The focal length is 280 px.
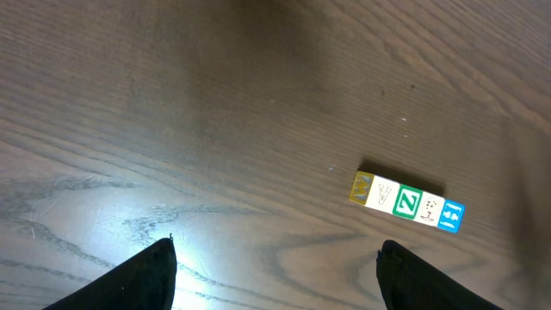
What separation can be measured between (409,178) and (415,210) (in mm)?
45

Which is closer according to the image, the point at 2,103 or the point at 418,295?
the point at 418,295

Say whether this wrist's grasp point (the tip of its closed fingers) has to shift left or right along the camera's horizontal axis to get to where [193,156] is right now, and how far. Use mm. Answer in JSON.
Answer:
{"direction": "left", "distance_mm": 69}

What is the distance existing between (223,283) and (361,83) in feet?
0.752

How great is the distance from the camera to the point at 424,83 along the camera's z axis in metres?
0.297

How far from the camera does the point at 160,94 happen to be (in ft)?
0.725

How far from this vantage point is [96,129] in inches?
8.26

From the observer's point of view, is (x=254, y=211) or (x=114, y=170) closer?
(x=114, y=170)

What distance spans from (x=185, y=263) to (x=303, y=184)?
0.125m

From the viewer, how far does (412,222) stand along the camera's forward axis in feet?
1.019

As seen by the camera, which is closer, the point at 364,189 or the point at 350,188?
the point at 364,189

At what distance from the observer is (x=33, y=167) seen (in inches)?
7.86

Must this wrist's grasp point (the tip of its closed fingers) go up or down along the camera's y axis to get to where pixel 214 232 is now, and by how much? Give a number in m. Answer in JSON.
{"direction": "down", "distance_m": 0.034}

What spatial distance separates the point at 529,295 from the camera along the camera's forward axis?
0.386m

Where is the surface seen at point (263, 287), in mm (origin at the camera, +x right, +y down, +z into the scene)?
(-13, 124, 263)

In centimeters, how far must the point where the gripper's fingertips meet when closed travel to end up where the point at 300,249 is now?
18.6

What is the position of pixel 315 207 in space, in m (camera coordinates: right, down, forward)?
(0.037, 0.051, 0.272)

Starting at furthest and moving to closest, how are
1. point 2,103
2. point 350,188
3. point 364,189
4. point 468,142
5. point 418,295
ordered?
point 468,142
point 350,188
point 364,189
point 2,103
point 418,295

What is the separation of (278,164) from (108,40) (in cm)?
16.6

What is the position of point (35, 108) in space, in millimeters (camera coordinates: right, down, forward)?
(-172, -33, 197)

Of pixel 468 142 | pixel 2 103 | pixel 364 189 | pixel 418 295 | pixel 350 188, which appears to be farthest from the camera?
pixel 468 142

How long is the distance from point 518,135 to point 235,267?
0.377 metres

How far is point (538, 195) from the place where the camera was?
0.371m

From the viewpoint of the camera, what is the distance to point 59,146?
0.667ft

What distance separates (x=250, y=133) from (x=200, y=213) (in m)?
0.081

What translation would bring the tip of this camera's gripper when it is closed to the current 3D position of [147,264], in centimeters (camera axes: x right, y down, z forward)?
(-3.5, -0.3, -1.8)

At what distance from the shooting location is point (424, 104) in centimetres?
30.0
